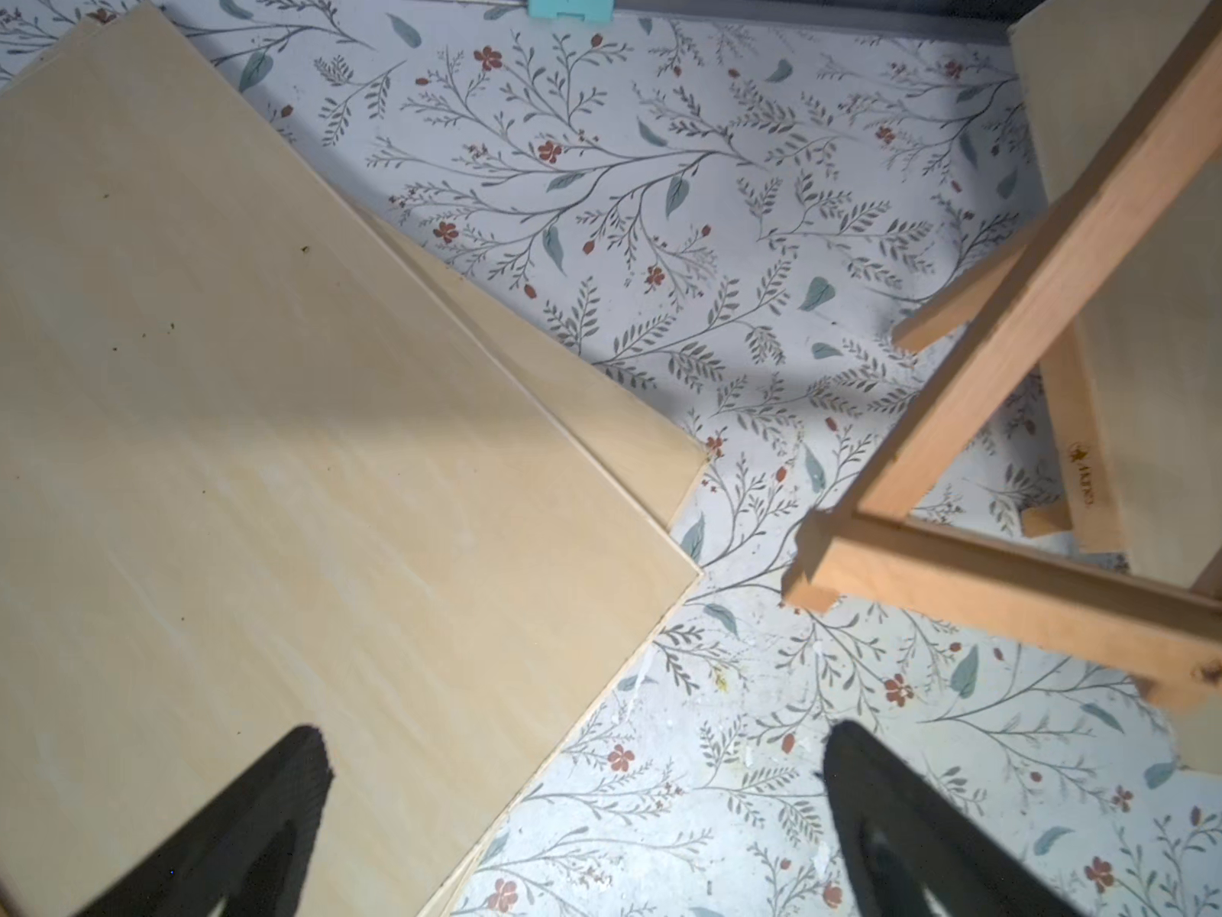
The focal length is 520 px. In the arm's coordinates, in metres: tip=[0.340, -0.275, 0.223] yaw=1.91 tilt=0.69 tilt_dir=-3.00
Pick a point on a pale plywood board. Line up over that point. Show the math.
Pale plywood board: at (412, 578)
Going straight down, the gripper lands at: (518, 643)
Error right in the image: about -0.051 m
Error up in the image: about 0.029 m
Image right, in the arm's axes = (cos(yaw), sin(yaw)) = (cos(1.91), sin(1.91)) = (-0.333, 0.943)
Image up, in the arm's axes = (-sin(yaw), cos(yaw)) = (-0.943, -0.333)
Move = error right * image right + error up * image up = -0.051 * (-0.333, 0.943) + 0.029 * (-0.943, -0.333) = (-0.010, -0.058) m
Target = tip + move = (0.340, -0.275) + (-0.010, -0.058) = (0.330, -0.333) m
Length of the move = sqrt((-0.010)^2 + (-0.058)^2) = 0.059 m
Lined up before moving (within 0.02 m)? 0.059 >= 0.02, so no
